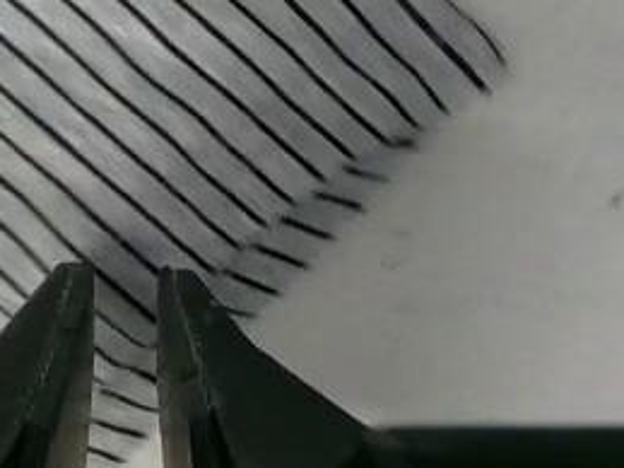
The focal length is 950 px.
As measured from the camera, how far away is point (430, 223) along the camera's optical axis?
6.39 inches

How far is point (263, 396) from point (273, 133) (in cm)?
7.0

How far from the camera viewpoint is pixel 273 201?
6.26 inches

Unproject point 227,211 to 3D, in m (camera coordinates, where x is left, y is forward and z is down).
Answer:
(0.014, 0.159, -0.004)

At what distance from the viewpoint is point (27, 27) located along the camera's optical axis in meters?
0.145

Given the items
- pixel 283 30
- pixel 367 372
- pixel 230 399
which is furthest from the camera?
pixel 367 372

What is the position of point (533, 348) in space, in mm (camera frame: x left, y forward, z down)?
(-36, 172, 19)

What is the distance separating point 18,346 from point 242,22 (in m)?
0.068

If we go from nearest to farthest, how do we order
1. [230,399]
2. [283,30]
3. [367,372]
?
[230,399] → [283,30] → [367,372]

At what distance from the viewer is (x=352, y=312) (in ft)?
0.550

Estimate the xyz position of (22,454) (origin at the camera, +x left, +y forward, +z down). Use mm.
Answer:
(24, 79, 19)

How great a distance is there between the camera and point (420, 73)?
6.01 inches

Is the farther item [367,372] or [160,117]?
[367,372]

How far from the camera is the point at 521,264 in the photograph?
166 millimetres

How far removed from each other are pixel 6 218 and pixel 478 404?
88mm

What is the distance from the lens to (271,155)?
0.512ft

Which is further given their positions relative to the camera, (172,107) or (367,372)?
(367,372)

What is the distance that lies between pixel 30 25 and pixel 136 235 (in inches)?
1.55

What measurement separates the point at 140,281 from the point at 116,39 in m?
0.042

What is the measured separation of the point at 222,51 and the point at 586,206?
6.3cm

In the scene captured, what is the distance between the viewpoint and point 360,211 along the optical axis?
0.527ft

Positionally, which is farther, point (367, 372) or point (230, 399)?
point (367, 372)

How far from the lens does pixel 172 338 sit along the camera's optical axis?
0.117 meters
